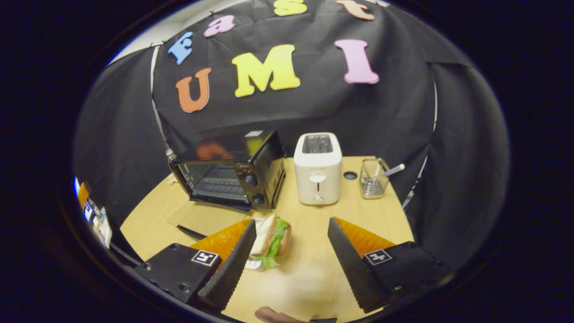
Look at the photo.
The extra depth of the table seen at (312, 215) over the sandwich seen at (269, 240) is 17 cm.
The extra depth of the spot at pixel (293, 195) over the spot at pixel (373, 230) is 19 cm.
The extra depth of the oven seen at (230, 171) over the spot at pixel (298, 200) is 10 cm.
The extra depth of the spot at pixel (207, 194) over the spot at pixel (271, 231) is 24 cm.
The distance from the camera to the spot at pixel (317, 128) is 72 cm.
The distance from the camera to the spot at pixel (316, 60) is 54 cm.
The spot at pixel (316, 60) and the sandwich seen at (269, 240) are 80 cm apart.
